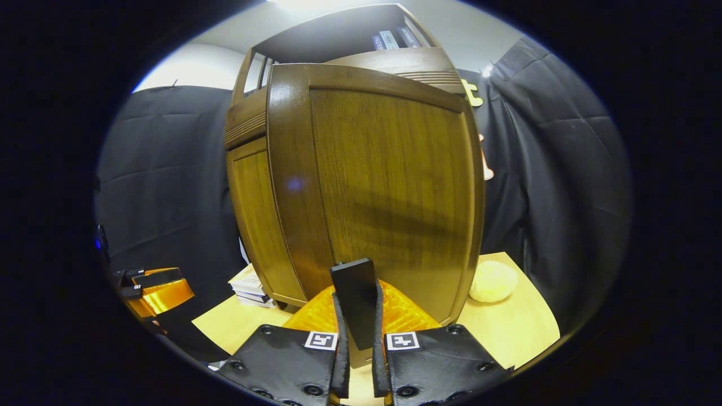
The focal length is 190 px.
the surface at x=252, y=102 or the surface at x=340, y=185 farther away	the surface at x=252, y=102
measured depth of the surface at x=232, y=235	96 centimetres
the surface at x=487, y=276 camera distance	41 centimetres
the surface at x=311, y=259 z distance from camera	15 centimetres
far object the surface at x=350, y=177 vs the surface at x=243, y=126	the surface at x=243, y=126
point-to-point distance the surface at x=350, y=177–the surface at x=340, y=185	1 centimetre
